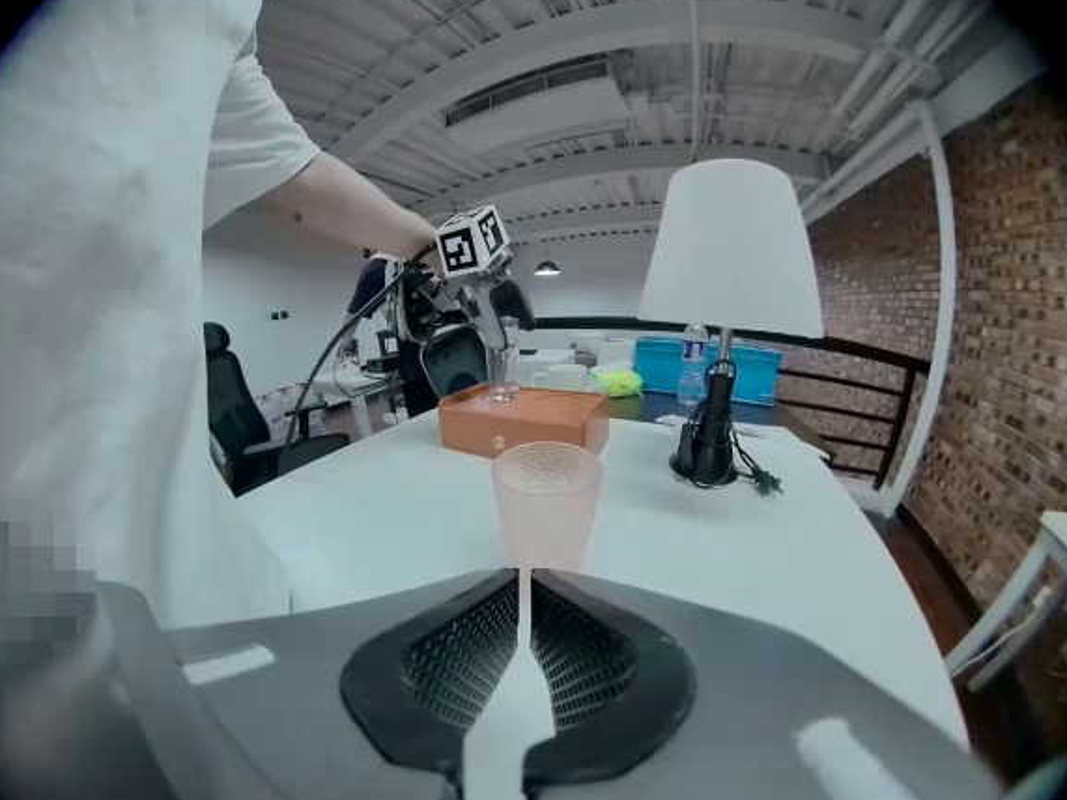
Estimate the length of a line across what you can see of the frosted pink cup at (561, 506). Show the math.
Physical span ~ 6.4 cm
Edge pixels: (497, 506), (597, 506)
Apparent span = 597 - 497 = 100 px
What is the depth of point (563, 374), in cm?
59.5
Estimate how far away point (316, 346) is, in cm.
318.0
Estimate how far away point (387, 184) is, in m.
2.928
